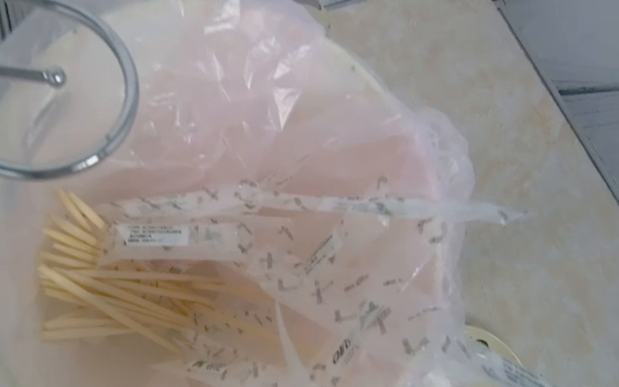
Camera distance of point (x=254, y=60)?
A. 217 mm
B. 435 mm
A. 217 mm
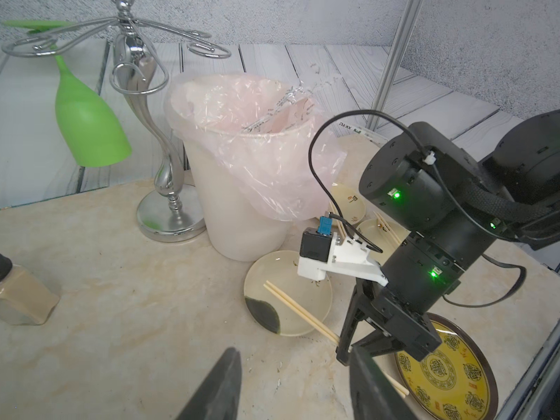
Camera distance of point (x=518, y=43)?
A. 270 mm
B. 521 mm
B. 521 mm
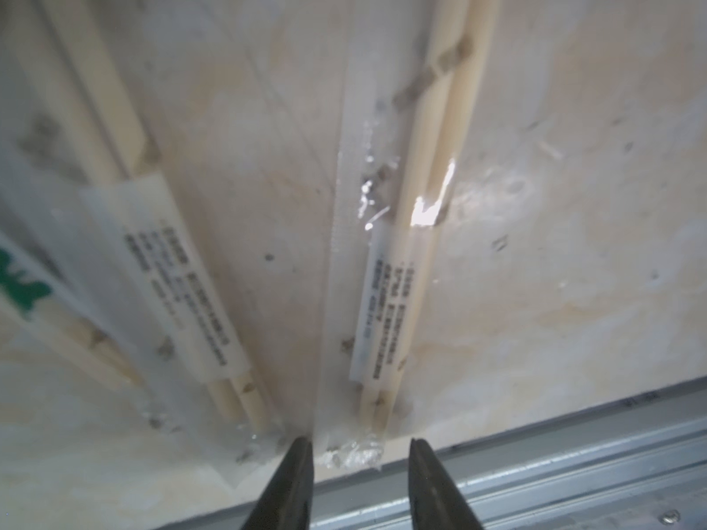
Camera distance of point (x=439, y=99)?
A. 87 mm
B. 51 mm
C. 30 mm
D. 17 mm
B. 51 mm
